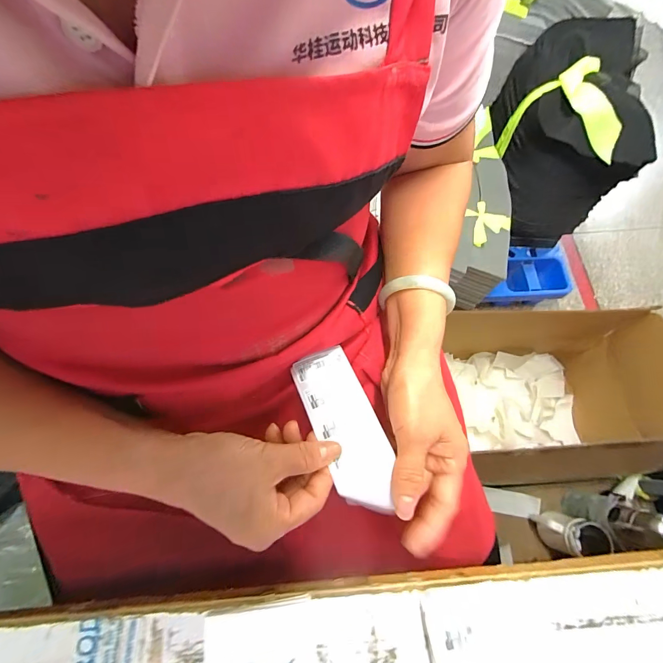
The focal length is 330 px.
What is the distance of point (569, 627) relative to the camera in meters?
0.25

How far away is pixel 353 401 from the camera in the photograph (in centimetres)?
27.8

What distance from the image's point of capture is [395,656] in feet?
0.81

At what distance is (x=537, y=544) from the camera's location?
2.500 ft

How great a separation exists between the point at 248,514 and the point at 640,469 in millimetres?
1018

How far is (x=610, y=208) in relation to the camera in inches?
54.07

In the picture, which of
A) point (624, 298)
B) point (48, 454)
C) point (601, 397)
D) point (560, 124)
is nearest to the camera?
point (48, 454)

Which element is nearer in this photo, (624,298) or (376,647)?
(376,647)

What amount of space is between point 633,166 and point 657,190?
0.88m

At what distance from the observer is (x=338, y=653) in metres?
0.25

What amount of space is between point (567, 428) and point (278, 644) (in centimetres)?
108.7

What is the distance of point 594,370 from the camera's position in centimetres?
91.0

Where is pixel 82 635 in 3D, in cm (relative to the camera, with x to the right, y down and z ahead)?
(-18.5, 22.5, 24.5)

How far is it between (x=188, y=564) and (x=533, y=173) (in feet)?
3.60

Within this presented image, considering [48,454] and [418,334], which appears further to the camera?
[418,334]

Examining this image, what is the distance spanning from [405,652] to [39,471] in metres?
0.28

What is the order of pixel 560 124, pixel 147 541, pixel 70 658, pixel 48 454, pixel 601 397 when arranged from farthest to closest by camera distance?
pixel 601 397, pixel 560 124, pixel 147 541, pixel 70 658, pixel 48 454

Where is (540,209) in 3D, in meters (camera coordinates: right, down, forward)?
(0.582, -0.341, 0.922)

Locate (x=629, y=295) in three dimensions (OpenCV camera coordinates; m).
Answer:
(1.037, -0.125, 1.152)

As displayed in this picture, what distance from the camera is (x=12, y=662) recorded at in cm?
24.0

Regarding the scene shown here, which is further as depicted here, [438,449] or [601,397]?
[601,397]

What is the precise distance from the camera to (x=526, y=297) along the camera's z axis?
110.7 centimetres

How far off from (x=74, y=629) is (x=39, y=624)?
2.7 centimetres
